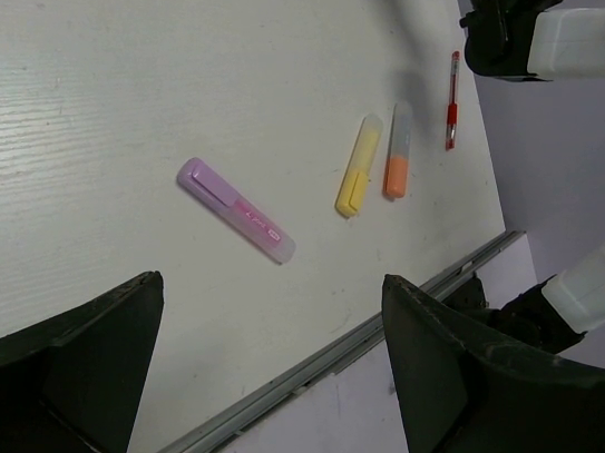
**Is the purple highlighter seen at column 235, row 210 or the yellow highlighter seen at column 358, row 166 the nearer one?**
the purple highlighter

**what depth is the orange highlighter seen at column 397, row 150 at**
0.492 m

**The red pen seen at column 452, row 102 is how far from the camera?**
0.600 m

